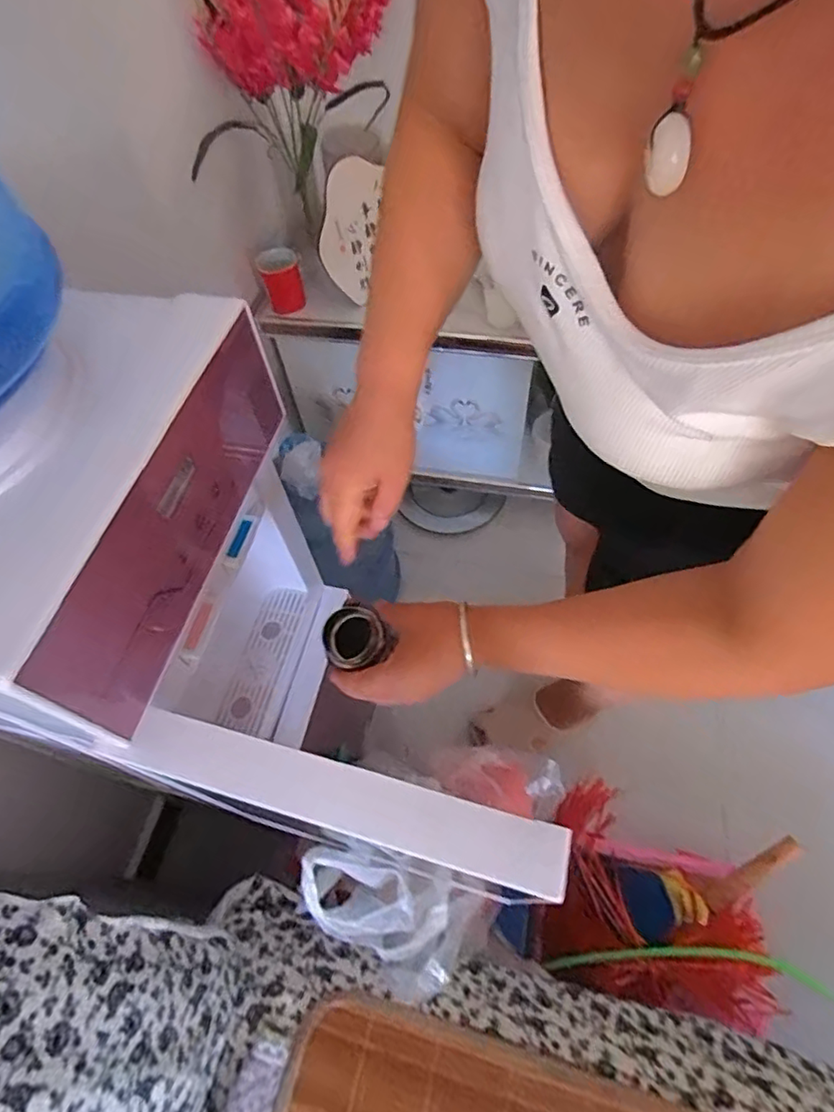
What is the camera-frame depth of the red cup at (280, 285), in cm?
105.2
